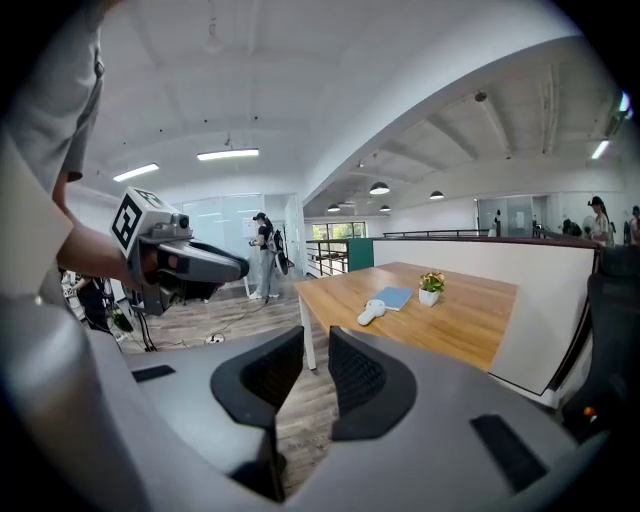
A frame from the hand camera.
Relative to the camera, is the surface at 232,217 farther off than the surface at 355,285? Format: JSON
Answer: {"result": true}
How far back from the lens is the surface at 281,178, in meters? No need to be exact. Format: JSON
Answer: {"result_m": 3.9}
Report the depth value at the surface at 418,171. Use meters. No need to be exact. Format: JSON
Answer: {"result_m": 4.9}
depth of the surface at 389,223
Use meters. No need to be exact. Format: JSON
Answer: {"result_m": 6.7}
